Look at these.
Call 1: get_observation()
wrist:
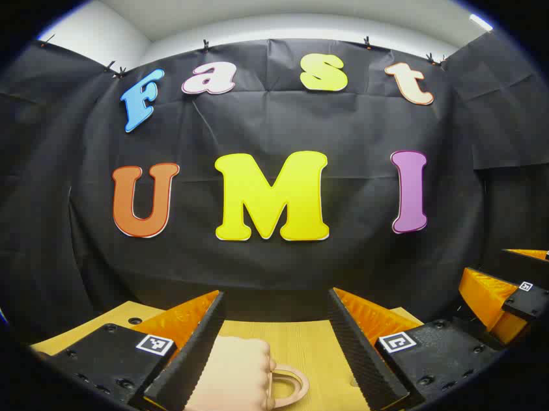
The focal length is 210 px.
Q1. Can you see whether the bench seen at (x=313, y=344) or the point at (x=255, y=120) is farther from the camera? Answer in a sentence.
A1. Between the bench seen at (x=313, y=344) and the point at (x=255, y=120), the greater distance from the camera belongs to the point at (x=255, y=120).

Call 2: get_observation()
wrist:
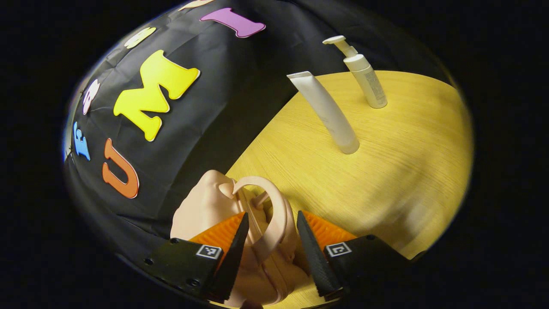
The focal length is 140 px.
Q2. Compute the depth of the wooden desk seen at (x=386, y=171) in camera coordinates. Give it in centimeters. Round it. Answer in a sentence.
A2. Along the camera's viewing axis, the wooden desk seen at (x=386, y=171) is 14 cm out.

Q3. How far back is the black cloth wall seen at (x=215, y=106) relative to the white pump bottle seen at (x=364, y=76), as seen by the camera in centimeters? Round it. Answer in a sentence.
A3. The black cloth wall seen at (x=215, y=106) is more remote from the camera than the white pump bottle seen at (x=364, y=76) by 23 cm.

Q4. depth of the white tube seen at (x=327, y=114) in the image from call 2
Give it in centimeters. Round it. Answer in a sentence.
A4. Along the camera's viewing axis, the white tube seen at (x=327, y=114) in the image from call 2 is 15 cm out.

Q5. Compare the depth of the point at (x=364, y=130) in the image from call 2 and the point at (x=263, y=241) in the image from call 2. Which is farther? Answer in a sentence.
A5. Of the point at (x=364, y=130) in the image from call 2 and the point at (x=263, y=241) in the image from call 2, the one farther from the camera is the point at (x=364, y=130) in the image from call 2.

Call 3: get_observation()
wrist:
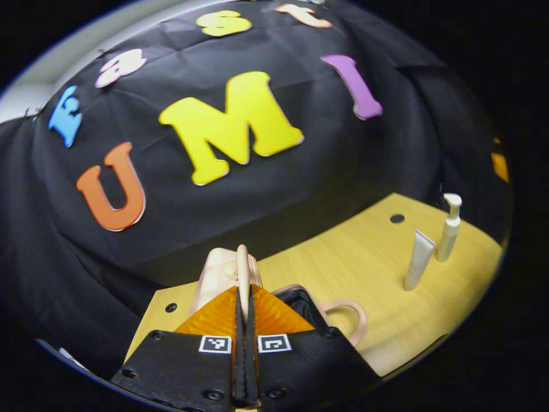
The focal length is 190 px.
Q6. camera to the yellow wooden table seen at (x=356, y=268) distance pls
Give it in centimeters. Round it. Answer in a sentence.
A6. Relative to the camera, the yellow wooden table seen at (x=356, y=268) sits at a depth of 40 cm.

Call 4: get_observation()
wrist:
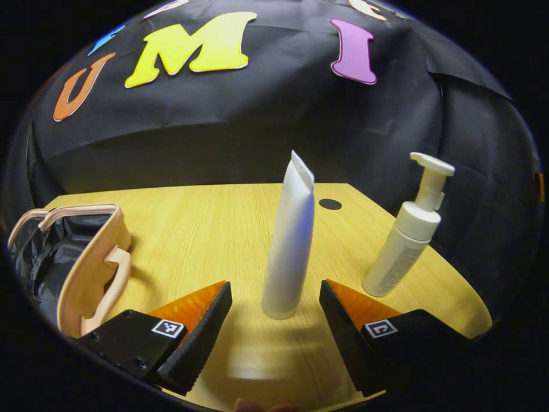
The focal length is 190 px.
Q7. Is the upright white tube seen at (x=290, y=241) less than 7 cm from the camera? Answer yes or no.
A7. No.

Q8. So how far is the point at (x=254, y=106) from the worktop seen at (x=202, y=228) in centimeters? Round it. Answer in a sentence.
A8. A string stretched from the point at (x=254, y=106) to the worktop seen at (x=202, y=228) would measure 31 cm.

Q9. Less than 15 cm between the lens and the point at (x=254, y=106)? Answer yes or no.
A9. No.

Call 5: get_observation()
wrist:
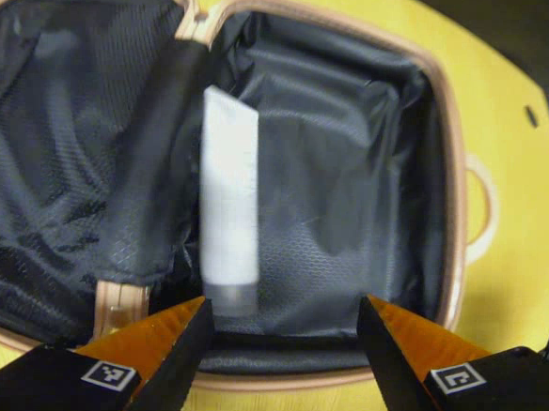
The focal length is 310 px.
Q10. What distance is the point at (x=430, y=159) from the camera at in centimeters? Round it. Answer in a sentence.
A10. From the lens, the point at (x=430, y=159) is about 22 cm away.

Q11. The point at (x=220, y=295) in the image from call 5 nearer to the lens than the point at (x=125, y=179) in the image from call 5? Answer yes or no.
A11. No.

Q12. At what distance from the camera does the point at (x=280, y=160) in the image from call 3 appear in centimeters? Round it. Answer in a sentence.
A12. Measured from the camera, the point at (x=280, y=160) in the image from call 3 is 47 cm away.

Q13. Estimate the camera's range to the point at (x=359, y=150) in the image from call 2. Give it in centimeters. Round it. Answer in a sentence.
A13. The camera is separated from the point at (x=359, y=150) in the image from call 2 by 19 cm.

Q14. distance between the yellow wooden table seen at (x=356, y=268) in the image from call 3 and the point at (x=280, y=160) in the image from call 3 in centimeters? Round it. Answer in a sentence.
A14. As the crow flies, the yellow wooden table seen at (x=356, y=268) in the image from call 3 to the point at (x=280, y=160) in the image from call 3 is 38 cm.

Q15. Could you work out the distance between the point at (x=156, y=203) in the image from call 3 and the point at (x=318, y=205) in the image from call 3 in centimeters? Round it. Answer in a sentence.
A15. The point at (x=156, y=203) in the image from call 3 and the point at (x=318, y=205) in the image from call 3 sit about 47 cm from each other.

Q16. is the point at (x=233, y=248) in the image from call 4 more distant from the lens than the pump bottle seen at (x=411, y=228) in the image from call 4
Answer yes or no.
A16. Yes.

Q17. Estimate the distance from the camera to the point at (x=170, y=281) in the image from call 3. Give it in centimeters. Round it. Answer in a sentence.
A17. Measured from the camera, the point at (x=170, y=281) in the image from call 3 is 53 cm away.

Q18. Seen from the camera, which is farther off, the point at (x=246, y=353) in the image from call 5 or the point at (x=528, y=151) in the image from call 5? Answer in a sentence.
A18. Of the point at (x=246, y=353) in the image from call 5 and the point at (x=528, y=151) in the image from call 5, the camera is farther from the point at (x=528, y=151) in the image from call 5.

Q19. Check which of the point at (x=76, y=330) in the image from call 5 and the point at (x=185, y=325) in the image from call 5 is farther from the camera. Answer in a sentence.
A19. Between the point at (x=76, y=330) in the image from call 5 and the point at (x=185, y=325) in the image from call 5, the one lying at greater depth is the point at (x=76, y=330) in the image from call 5.

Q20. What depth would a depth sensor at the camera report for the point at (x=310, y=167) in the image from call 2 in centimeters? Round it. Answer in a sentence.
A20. The distance between the lens and the point at (x=310, y=167) in the image from call 2 is 25 cm.

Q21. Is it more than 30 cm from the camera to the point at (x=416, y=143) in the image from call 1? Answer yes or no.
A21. Yes.

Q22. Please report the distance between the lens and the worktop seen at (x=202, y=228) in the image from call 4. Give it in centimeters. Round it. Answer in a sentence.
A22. Measured from the camera, the worktop seen at (x=202, y=228) in the image from call 4 is 27 cm away.

